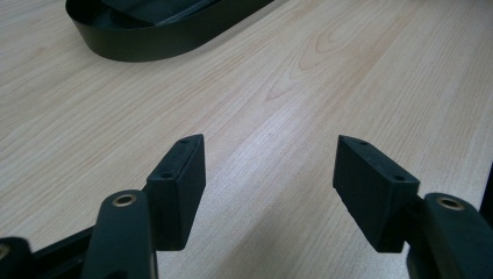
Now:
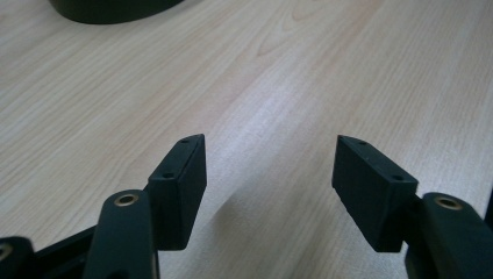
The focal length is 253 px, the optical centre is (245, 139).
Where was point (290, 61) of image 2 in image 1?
[295, 106]
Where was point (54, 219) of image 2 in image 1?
hidden
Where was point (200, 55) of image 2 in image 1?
[215, 96]
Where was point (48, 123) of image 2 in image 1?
[75, 150]
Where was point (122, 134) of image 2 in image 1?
[142, 164]
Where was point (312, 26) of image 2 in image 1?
[316, 75]
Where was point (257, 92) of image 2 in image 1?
[265, 134]
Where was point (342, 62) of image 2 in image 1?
[342, 110]
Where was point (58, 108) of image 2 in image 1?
[85, 137]
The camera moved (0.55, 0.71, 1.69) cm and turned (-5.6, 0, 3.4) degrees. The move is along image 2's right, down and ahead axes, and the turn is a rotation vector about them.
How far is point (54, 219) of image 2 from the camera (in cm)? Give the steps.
In image 1: hidden, so can't triangulate
Depth by eye ≈ 11.8 cm
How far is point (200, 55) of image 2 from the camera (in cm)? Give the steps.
In image 1: (215, 96)
Lens distortion: small
Without the rotation = (215, 96) rotated by (5.6, 0, -3.4) degrees = (211, 72)
Disparity in y = 72 − 55 = 17 px
Pixels from centre = 72 − 139 = -67 px
Depth = (focal length × move down − pixels from centre × move ahead) ÷ disparity = (253 × 0.71 − (-67) × 1.69) ÷ 17 = (179.63 − (-113.23)) ÷ 17 = 292.86 ÷ 17 = 17.2 cm
